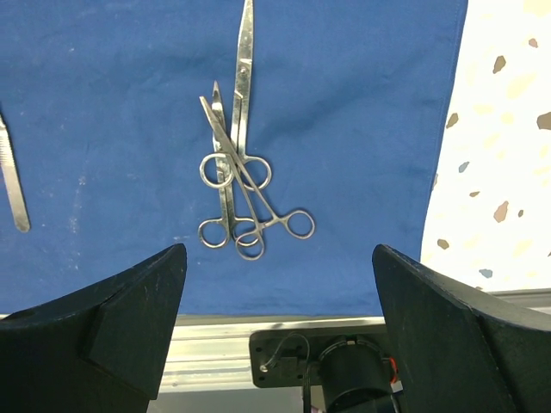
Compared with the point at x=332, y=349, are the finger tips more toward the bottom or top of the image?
top
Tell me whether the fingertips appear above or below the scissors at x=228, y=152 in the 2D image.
below
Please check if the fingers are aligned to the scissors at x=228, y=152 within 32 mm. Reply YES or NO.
NO
